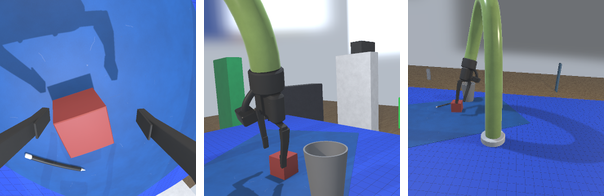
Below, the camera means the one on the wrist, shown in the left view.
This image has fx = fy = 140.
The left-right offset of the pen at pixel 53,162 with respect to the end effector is 6 cm left.
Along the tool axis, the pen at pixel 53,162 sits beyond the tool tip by 4 cm.
